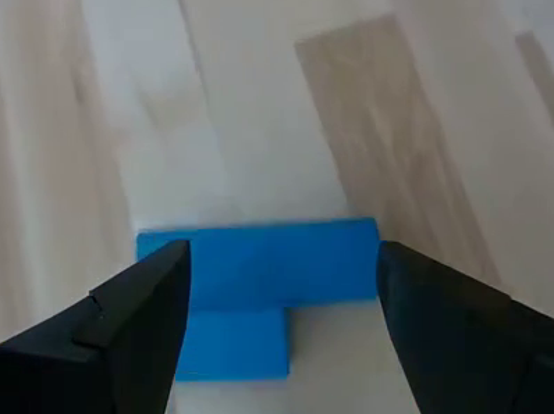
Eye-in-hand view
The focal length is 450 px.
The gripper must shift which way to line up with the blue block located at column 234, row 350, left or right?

left

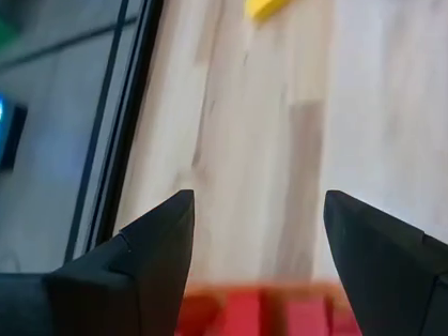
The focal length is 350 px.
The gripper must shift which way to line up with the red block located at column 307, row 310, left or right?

right

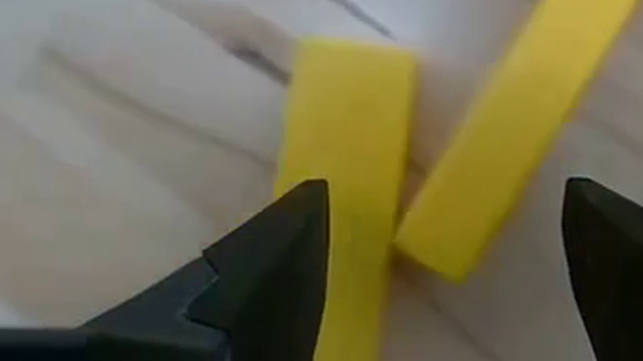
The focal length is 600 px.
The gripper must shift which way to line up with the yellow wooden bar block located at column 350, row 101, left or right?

left

